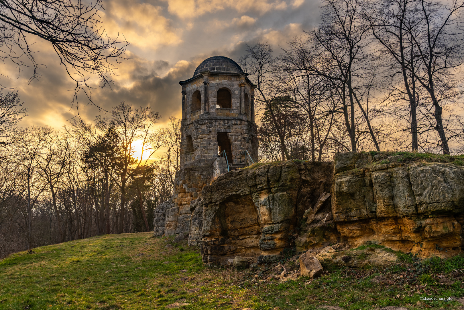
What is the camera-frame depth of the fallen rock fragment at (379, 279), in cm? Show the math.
Edge pixels: (371, 281), (385, 277)
Actual size parallel to the image plane ≈ 33.1 cm
Size in pixels = √((385 - 371)² + (281 - 277)²) = 15 px
Focal length ≈ 290 px
Distance = focal length × actual size / size in pixels = 290 × 33.1 / 15 = 639.9 cm
